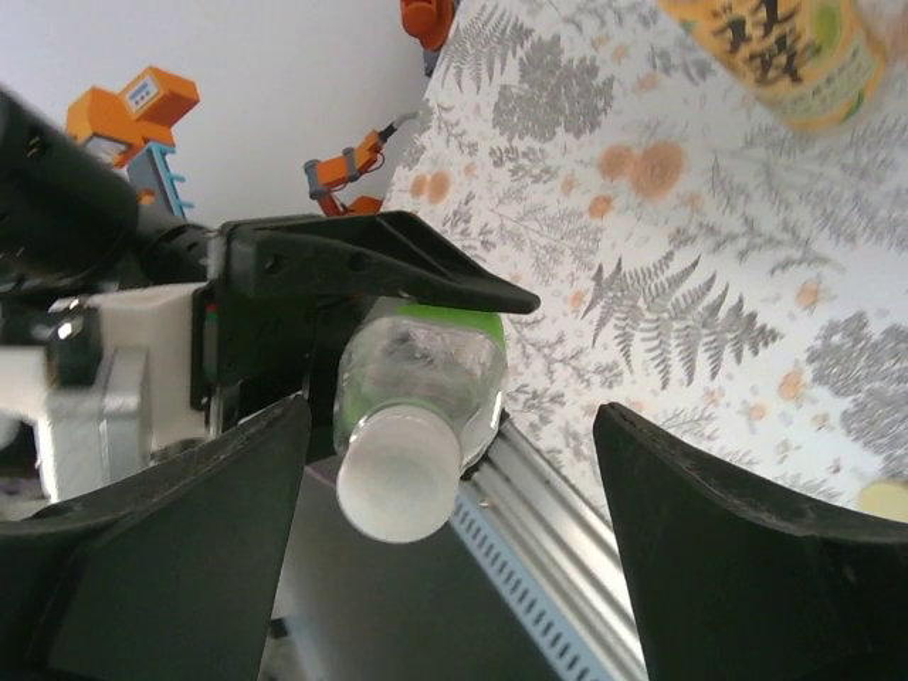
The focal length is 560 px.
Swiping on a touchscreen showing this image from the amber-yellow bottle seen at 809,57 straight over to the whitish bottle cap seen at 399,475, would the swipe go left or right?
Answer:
left
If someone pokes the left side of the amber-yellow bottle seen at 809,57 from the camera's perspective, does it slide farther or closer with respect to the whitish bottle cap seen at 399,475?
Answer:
farther
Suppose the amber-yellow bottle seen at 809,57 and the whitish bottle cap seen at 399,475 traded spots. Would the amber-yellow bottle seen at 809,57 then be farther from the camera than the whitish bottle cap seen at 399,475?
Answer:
no
